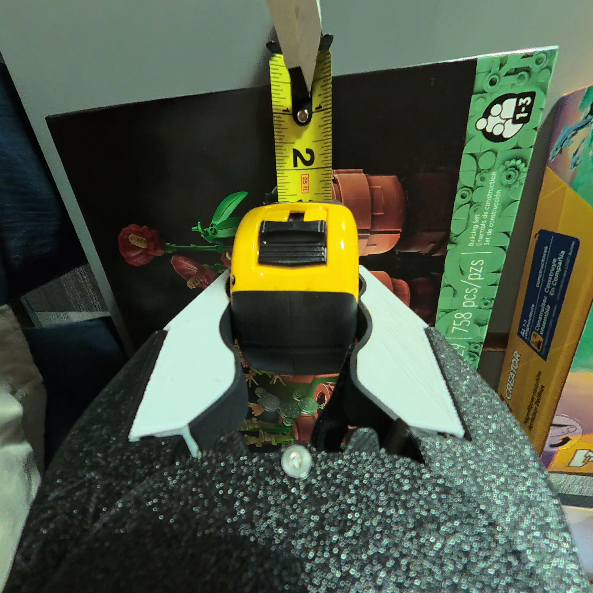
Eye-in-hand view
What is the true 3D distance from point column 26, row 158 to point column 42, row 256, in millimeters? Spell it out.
eighty-two millimetres
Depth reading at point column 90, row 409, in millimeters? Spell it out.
sixty-six millimetres
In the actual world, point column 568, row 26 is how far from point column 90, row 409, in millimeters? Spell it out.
two hundred eighty-two millimetres
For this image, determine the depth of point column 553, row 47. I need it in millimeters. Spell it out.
one hundred six millimetres
